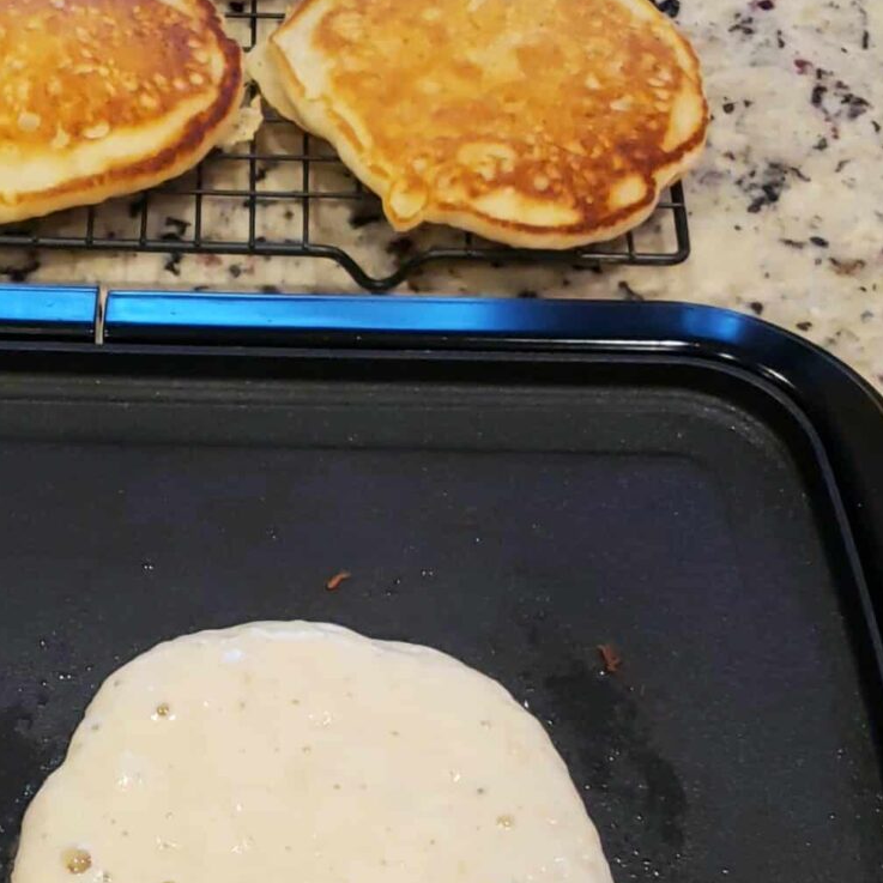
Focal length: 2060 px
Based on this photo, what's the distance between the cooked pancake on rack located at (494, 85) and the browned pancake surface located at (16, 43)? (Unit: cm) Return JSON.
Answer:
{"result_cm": 13}
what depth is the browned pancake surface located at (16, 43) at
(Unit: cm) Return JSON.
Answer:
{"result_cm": 54}
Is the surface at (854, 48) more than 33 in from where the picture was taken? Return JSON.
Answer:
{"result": false}
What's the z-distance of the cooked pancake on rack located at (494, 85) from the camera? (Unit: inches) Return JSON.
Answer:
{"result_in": 22}
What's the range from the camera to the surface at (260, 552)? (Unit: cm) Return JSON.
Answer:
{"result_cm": 50}
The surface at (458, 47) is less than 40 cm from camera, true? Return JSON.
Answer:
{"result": false}
